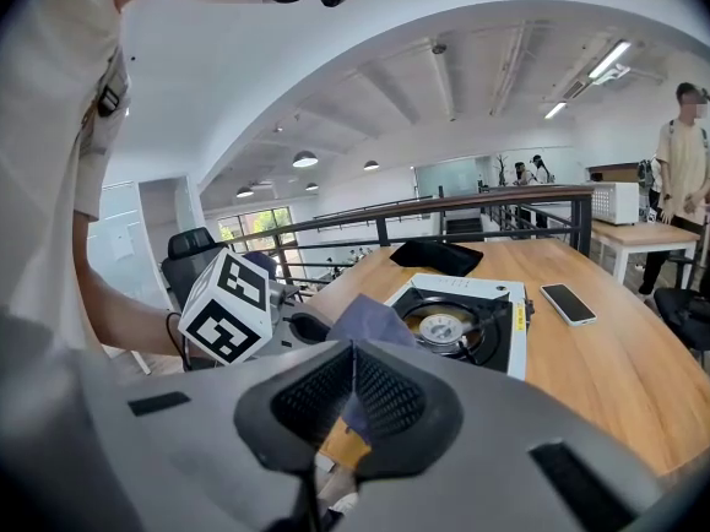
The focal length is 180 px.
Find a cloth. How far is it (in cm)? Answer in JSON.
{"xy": [454, 260], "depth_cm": 60.0}
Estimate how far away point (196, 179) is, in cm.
254.6
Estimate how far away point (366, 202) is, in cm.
638.4
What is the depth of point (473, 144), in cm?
468.9
